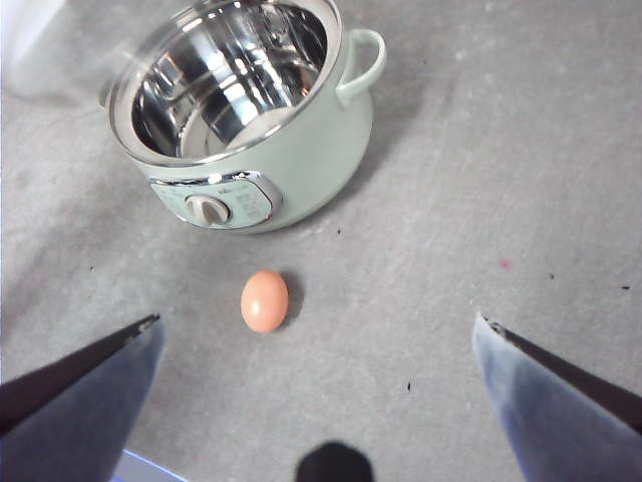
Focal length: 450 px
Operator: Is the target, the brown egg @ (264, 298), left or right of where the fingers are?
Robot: left
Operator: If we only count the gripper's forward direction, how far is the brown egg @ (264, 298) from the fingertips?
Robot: 24.2 cm
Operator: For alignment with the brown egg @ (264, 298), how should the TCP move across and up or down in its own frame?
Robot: left 5.7 cm, down 12.3 cm
